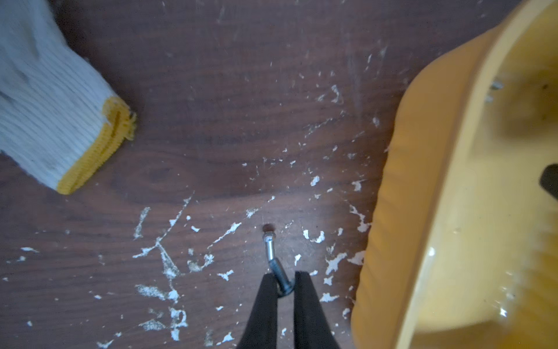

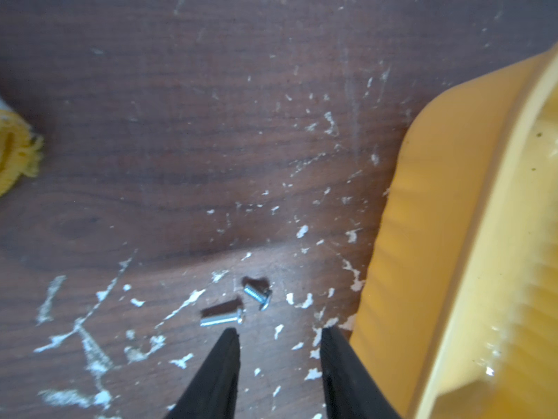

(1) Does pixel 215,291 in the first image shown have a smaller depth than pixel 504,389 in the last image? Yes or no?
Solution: Yes.
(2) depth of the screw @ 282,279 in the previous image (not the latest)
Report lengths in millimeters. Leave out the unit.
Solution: 95
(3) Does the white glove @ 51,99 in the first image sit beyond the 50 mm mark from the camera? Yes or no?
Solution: Yes.
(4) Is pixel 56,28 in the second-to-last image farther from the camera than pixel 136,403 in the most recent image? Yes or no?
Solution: No.
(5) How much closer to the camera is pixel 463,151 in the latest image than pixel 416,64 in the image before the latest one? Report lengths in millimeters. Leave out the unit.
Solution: 43
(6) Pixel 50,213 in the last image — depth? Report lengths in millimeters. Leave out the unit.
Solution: 104
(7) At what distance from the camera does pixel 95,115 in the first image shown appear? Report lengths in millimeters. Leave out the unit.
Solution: 114
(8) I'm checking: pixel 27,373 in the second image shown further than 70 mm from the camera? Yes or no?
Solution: Yes.
